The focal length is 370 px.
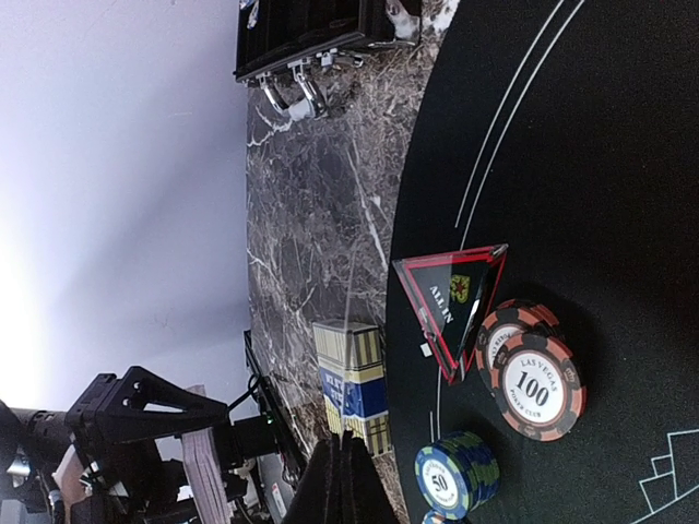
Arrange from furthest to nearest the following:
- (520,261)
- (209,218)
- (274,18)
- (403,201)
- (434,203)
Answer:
1. (209,218)
2. (274,18)
3. (403,201)
4. (434,203)
5. (520,261)

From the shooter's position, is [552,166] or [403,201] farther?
[403,201]

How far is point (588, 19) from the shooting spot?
3.24 inches

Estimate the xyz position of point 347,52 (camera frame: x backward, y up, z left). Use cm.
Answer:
(-18.0, 11.3, -0.5)

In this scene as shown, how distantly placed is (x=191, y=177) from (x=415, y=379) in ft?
1.540

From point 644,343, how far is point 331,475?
9.6 cm

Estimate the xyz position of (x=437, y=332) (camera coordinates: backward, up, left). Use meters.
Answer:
(-0.168, -0.033, -0.046)

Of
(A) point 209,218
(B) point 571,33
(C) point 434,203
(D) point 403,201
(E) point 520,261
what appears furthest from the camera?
(A) point 209,218

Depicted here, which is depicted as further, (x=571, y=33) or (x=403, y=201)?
(x=403, y=201)

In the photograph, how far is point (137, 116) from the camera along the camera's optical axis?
460mm

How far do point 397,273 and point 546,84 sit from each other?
11.7 centimetres

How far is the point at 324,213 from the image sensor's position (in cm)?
28.8

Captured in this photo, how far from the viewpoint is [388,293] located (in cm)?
21.4

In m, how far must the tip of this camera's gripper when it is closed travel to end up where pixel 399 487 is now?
0.178

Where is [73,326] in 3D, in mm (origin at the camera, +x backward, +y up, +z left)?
(-523, -110, 454)

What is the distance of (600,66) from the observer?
84 mm

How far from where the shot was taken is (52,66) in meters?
0.371

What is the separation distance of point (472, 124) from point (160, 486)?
30.1 centimetres

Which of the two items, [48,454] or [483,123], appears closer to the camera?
[483,123]

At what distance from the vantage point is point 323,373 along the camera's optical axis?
27.8 cm

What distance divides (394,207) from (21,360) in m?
0.700

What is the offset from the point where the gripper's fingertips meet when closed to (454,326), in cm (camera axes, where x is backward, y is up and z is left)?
(-6.4, 2.4, -5.0)

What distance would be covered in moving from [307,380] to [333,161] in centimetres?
23.0

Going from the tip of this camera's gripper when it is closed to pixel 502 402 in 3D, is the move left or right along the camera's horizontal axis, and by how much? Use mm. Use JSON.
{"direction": "right", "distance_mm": 61}

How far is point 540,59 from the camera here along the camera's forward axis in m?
0.103

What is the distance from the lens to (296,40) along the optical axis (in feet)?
0.689

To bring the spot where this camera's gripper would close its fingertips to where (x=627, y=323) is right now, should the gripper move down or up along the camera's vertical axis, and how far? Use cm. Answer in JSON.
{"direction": "up", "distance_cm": 3.3}
